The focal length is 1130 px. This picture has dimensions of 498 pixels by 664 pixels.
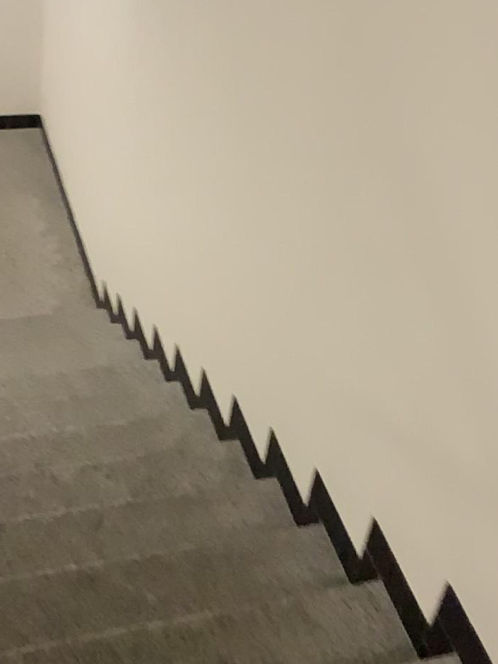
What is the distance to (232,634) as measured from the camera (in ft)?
8.10

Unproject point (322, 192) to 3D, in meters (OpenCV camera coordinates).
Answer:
(0.18, -0.34, 2.74)

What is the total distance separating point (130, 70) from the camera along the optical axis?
14.7 ft

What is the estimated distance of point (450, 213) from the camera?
2.17 m

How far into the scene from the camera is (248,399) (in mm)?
3456

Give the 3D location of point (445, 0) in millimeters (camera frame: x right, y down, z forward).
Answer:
(364, -614, 2086)

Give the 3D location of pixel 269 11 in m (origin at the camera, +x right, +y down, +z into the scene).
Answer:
(0.05, -0.84, 2.95)

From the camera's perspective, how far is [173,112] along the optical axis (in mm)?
3939

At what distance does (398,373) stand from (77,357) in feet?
7.56

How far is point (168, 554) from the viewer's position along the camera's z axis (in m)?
2.87

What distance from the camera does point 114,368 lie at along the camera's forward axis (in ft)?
14.6

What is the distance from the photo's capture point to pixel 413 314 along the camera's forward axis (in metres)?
2.36

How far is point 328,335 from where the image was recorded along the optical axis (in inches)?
110
